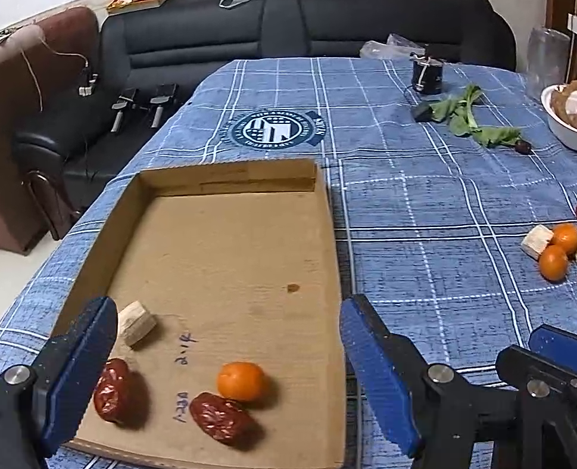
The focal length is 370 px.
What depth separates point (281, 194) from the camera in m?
0.40

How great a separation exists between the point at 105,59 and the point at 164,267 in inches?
61.43

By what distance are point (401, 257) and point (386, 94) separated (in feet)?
1.25

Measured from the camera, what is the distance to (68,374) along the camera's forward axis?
74mm

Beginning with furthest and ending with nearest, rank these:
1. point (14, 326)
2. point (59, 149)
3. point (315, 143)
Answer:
1. point (59, 149)
2. point (315, 143)
3. point (14, 326)

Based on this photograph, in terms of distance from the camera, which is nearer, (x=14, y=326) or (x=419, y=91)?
(x=14, y=326)

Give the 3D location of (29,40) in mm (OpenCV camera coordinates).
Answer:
(-1090, -826, 1114)

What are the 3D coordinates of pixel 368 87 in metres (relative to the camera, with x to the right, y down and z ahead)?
(0.152, -0.259, 0.617)

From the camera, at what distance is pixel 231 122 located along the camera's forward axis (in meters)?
0.54

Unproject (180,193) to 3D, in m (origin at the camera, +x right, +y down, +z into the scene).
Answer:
(-0.123, -0.046, 0.404)

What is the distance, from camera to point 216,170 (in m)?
0.39

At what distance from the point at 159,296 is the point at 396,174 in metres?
0.29

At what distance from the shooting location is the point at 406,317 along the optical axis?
0.28 meters

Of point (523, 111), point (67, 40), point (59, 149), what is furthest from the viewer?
point (67, 40)

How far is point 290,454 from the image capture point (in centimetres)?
20.4

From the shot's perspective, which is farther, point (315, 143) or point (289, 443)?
point (315, 143)

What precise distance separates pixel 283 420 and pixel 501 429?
0.18m

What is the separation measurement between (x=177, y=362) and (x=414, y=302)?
7.60 inches

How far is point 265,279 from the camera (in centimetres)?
31.3

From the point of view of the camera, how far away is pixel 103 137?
4.281 ft

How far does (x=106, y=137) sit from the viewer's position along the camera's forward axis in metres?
1.30

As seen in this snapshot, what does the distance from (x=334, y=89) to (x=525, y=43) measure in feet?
4.61

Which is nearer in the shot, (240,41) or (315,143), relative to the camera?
(315,143)
